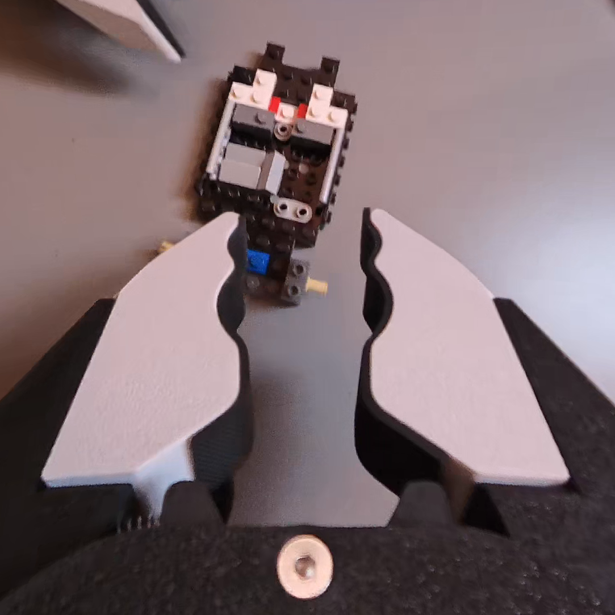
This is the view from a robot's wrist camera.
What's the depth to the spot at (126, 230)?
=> 18.0 centimetres
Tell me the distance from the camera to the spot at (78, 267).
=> 17.8 centimetres
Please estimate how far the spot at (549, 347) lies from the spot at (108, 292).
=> 15.4 centimetres
